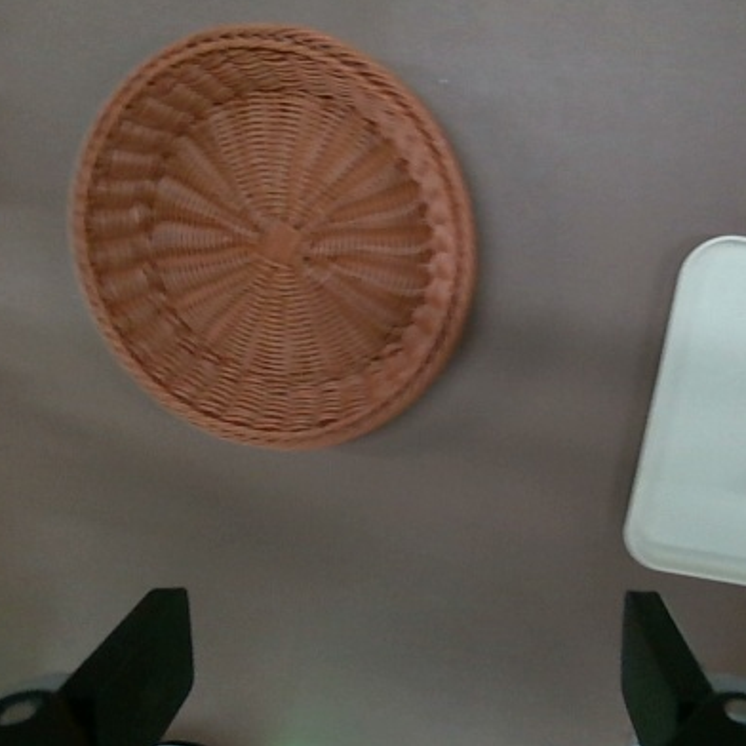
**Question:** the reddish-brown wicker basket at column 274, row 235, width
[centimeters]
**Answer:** 29.0 cm.

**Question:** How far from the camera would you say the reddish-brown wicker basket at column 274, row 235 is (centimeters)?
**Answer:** 55.2 cm.

